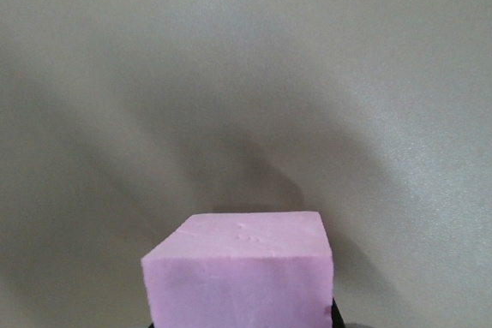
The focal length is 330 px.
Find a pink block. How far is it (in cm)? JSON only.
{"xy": [238, 283], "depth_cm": 10.7}
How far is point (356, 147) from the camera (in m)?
0.186
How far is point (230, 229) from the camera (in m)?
0.137
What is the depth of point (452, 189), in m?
0.179
